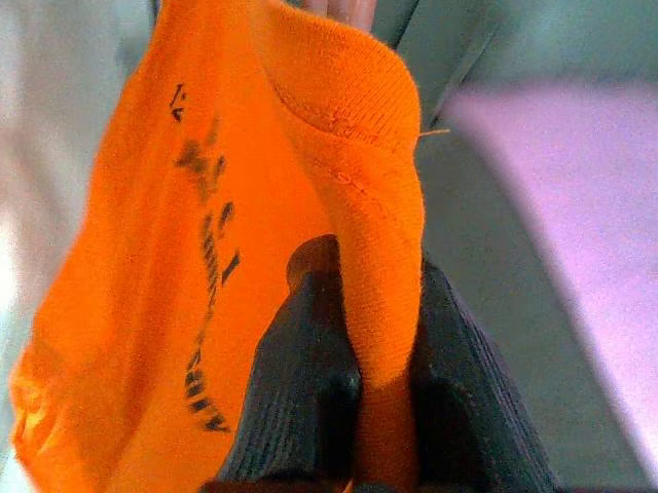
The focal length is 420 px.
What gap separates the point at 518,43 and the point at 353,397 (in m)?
0.55

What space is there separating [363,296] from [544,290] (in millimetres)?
454

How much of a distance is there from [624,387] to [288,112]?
1.568ft

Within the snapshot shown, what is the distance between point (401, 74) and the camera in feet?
0.21

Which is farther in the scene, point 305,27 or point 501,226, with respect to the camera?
point 501,226

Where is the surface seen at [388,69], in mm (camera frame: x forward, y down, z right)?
(64, -27, 9)

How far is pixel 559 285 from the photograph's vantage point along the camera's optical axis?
42.9cm

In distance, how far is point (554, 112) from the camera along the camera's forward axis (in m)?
0.51

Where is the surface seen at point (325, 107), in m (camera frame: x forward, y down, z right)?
(0.065, -0.021, -0.001)

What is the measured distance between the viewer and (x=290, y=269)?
8.2 centimetres

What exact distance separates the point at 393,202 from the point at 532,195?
17.06 inches

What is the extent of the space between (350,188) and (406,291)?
0.02 meters

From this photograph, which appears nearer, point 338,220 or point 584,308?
point 338,220

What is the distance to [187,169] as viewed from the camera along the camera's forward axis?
25.0 cm

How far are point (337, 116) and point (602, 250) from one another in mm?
489

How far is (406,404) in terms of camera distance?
61 millimetres

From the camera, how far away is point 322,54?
2.55 inches

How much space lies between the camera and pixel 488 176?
1.581 feet

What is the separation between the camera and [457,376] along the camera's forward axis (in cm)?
5.6

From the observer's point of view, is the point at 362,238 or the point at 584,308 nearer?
the point at 362,238

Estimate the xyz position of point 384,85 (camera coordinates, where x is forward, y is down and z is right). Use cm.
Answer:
(6.4, -2.4, 0.8)
